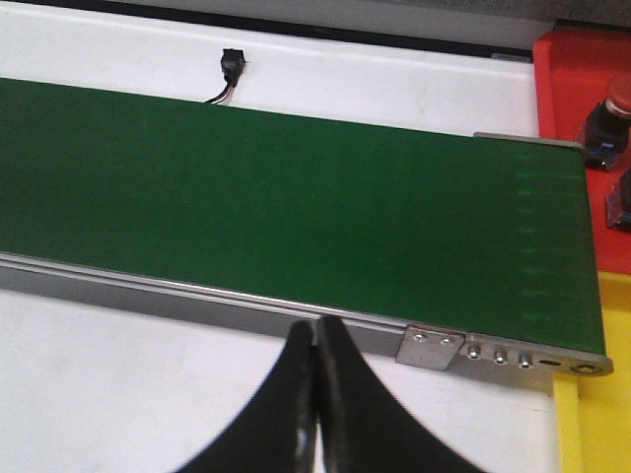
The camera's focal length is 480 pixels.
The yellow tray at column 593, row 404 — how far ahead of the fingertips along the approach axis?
6.1 in
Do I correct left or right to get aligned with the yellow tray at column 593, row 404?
Right
